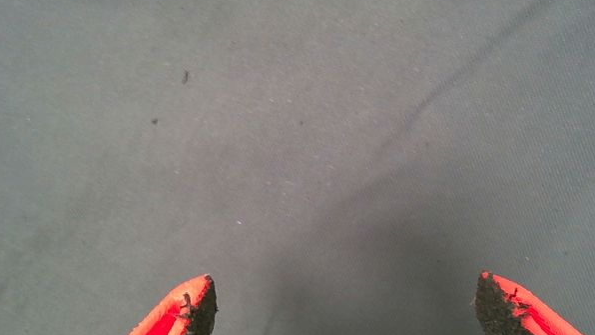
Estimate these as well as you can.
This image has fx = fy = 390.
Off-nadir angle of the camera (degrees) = 7
